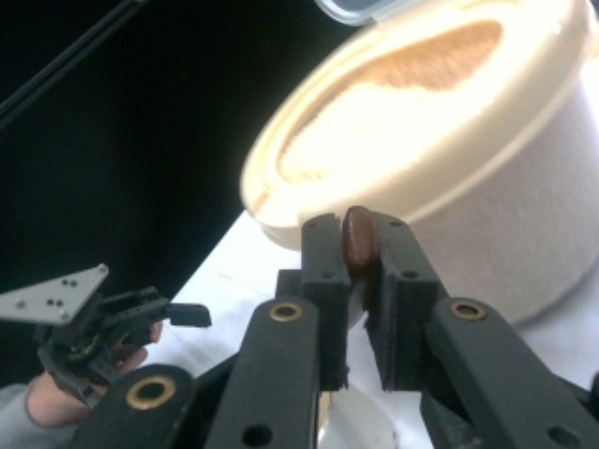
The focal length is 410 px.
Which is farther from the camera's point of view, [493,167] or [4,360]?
[4,360]

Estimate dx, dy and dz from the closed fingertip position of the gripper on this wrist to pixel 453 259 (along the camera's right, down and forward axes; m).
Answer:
(0.058, 0.010, 0.073)

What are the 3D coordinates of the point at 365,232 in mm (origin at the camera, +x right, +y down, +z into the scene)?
(16, 2, 96)

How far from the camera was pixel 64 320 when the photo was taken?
12.49 inches

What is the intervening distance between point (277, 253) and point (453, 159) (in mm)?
354

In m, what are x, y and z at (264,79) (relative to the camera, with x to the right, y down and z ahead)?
(-0.116, -0.494, 1.387)

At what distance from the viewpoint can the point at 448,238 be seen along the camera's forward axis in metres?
0.18

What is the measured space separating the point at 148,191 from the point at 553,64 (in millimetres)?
1185

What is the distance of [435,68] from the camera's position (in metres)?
0.25

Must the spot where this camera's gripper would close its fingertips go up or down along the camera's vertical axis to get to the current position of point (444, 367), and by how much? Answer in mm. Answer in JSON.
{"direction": "down", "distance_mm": 17}

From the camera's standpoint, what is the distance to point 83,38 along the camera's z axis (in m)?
1.07

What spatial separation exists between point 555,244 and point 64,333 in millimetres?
345

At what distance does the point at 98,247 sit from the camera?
44.97 inches

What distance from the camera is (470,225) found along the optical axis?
0.568 ft

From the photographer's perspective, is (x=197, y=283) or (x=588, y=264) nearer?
(x=588, y=264)

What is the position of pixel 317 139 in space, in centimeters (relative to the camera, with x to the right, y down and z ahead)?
(1.2, -5.4, 25.6)

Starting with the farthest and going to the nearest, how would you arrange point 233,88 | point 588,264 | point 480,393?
point 233,88 > point 588,264 > point 480,393

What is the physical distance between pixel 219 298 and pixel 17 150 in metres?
0.83

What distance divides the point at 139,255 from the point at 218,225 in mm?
257

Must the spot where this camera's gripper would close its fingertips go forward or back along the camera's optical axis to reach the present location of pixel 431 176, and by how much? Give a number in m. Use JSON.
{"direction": "forward", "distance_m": 0.037}

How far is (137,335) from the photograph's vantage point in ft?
1.24

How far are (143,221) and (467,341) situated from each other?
4.056ft

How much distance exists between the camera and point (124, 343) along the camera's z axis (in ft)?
1.24

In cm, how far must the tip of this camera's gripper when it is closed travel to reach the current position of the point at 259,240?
43.3

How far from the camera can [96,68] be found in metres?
1.10

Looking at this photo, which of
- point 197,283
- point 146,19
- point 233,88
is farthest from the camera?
point 233,88

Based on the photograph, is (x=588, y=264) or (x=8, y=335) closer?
(x=588, y=264)
